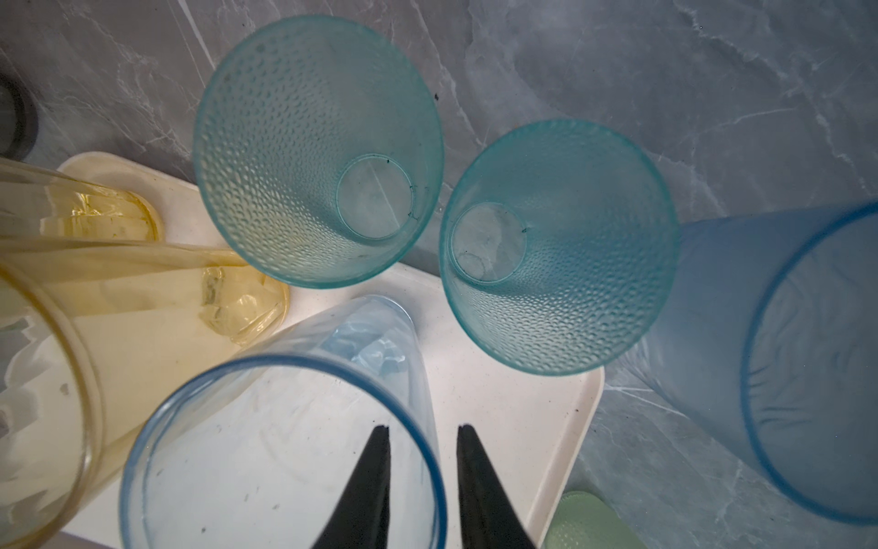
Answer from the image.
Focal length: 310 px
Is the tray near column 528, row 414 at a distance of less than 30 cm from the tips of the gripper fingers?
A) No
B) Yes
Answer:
B
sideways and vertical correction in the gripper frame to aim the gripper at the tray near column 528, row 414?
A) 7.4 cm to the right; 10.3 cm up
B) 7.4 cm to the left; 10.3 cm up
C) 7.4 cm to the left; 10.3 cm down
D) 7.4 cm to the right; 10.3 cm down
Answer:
D
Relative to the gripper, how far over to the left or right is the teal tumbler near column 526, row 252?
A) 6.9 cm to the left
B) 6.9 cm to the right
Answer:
B
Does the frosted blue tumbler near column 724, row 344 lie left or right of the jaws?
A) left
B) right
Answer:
B
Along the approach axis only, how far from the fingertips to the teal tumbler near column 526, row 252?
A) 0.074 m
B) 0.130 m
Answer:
B
